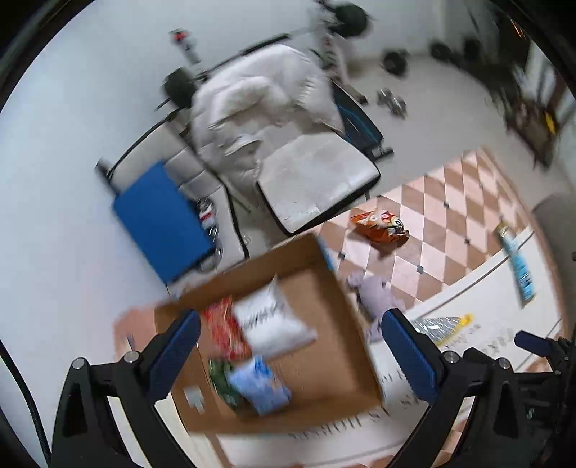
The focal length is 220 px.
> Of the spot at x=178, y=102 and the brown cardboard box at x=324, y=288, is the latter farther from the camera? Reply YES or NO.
NO
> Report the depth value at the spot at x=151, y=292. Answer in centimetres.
76.8
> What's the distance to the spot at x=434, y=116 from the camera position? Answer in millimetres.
1149
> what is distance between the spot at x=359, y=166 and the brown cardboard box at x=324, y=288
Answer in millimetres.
570
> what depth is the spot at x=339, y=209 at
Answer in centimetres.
76.8
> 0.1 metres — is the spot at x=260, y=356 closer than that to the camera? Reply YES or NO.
NO
